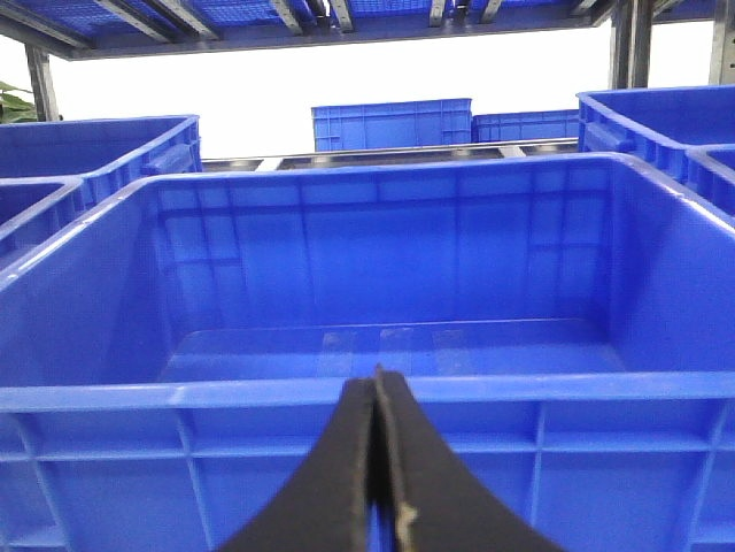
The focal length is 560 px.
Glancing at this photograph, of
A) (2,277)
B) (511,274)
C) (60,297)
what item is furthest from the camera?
(511,274)

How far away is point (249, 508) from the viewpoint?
9.37 inches

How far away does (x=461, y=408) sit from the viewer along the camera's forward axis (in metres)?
0.209

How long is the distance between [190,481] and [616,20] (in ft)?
6.076

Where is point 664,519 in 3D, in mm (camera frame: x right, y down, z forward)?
(120, 105, 234)

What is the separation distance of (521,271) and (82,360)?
1.182 ft

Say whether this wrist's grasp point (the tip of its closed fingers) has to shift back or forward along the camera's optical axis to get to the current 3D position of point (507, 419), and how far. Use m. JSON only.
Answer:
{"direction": "forward", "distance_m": 0.094}

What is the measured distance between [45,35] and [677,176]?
77.92 inches

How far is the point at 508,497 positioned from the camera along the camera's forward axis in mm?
229

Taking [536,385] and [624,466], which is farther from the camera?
[624,466]

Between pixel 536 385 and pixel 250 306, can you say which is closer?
pixel 536 385

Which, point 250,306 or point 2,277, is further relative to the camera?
point 250,306

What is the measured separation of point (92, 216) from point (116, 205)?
0.032m

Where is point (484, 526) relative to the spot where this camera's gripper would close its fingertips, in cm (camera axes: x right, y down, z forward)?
(1.2, -0.2, -5.2)

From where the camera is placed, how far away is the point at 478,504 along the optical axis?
0.231 ft

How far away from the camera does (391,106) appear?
1.397 m

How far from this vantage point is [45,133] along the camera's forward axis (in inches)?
32.09

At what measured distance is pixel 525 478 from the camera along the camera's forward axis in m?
0.225

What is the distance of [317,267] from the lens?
0.520 meters

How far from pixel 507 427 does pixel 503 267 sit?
0.310 metres

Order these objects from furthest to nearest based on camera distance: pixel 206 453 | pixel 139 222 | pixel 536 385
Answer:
pixel 139 222 > pixel 206 453 > pixel 536 385

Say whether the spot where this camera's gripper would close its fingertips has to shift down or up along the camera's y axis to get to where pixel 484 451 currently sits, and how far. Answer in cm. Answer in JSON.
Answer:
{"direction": "down", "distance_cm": 3.9}

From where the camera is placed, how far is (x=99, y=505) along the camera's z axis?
0.792 ft

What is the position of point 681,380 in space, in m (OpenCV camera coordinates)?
(0.109, 0.041, 0.200)

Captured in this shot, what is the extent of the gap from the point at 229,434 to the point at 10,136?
2.611ft

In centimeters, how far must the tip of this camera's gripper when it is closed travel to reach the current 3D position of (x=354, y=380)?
1.2

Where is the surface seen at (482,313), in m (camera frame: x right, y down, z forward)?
(0.105, 0.046, 0.530)
